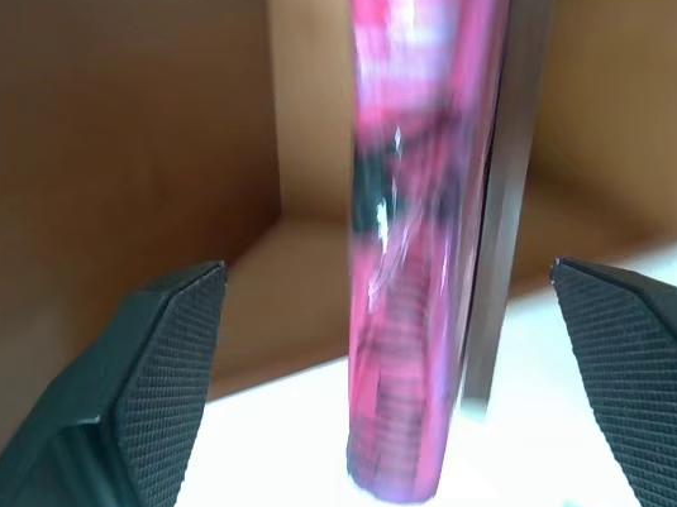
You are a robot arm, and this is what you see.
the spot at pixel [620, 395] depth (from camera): 3 inches
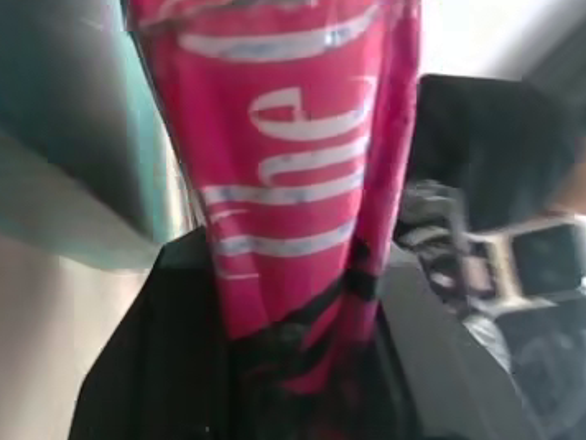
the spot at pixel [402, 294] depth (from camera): 3 inches
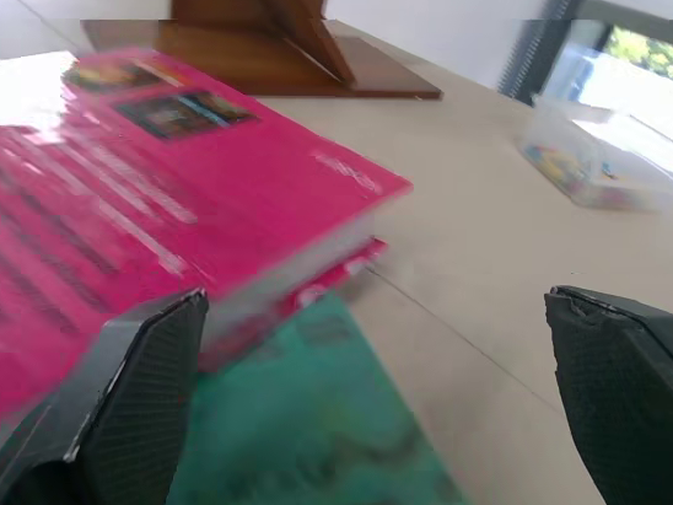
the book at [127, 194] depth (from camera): 6 inches
